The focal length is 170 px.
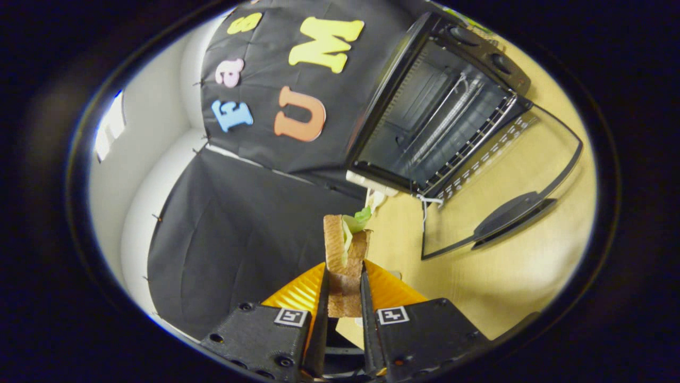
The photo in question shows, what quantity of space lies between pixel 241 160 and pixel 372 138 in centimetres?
110.5

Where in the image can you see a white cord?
(424, 202)

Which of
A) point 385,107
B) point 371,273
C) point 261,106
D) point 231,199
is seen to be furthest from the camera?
point 231,199

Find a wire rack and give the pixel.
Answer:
[467, 138]

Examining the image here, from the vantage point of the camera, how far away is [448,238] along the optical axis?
245mm

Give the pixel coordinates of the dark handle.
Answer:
[512,213]

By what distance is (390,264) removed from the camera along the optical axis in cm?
37.1

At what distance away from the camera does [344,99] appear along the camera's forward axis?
61.6 centimetres

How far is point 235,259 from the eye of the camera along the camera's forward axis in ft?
2.52

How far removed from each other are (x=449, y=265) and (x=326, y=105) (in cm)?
77.3

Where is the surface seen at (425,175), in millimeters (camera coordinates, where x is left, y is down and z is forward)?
(-145, -47, 285)

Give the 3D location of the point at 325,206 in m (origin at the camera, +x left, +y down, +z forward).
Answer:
(0.104, 0.053, 0.981)

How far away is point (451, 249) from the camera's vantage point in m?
0.22

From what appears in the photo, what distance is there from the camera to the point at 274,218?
914 mm

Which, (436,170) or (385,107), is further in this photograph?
(436,170)

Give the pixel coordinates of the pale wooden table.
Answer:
(504,276)

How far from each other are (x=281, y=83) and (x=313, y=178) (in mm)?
649

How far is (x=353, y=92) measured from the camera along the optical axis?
581 millimetres

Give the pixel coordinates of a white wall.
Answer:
[154,160]

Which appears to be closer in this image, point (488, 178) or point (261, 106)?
point (488, 178)

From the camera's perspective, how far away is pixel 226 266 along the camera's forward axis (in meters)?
0.73

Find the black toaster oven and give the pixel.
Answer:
[441, 106]

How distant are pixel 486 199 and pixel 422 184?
0.382 ft
